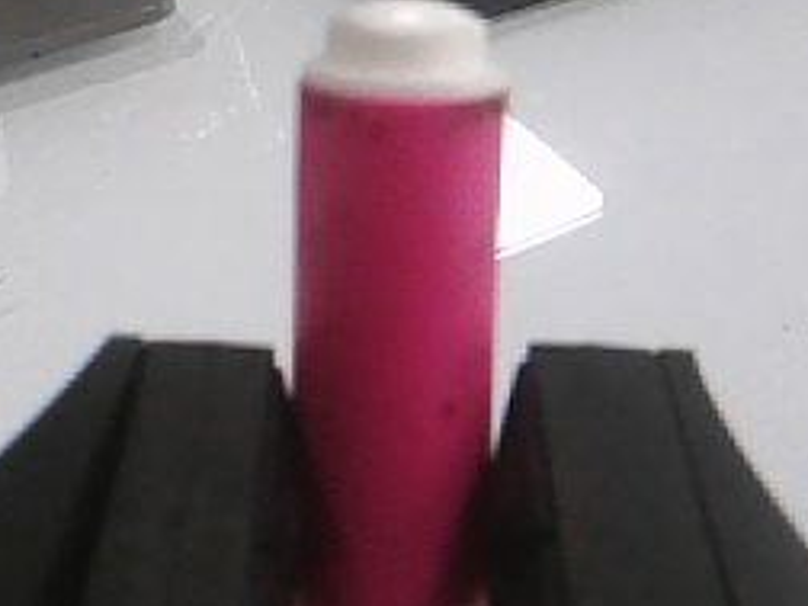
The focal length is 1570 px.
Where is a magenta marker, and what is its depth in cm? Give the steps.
Position in the image: (402, 117)
Endpoints: (312, 463), (485, 468)
Span in pixels = √((485 − 312)² + (468 − 463)²) = 173 px
Real span ≈ 1.2 cm
Depth = focal length × real span / span in pixels = 1570 × 1.2 / 173 = 10.9 cm
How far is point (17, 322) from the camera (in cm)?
35.6
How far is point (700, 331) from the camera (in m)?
0.35
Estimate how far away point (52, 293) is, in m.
0.36
